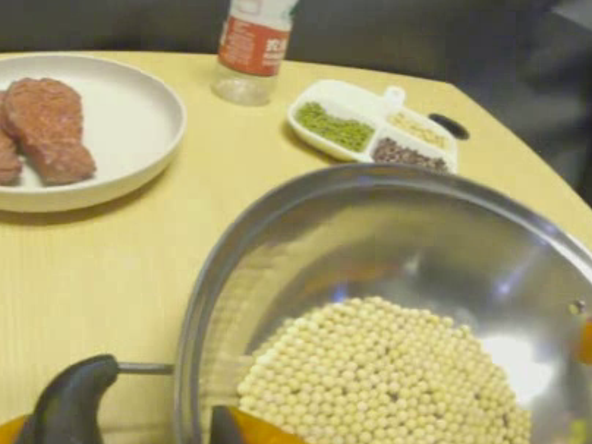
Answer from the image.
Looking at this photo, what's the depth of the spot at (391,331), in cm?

approx. 26.6 cm

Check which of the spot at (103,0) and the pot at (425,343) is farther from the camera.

the spot at (103,0)

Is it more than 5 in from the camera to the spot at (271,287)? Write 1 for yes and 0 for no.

1

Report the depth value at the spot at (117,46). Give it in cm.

approx. 48.8 cm

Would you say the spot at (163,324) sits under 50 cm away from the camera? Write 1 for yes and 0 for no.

1

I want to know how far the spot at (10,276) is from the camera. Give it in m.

approx. 0.222 m

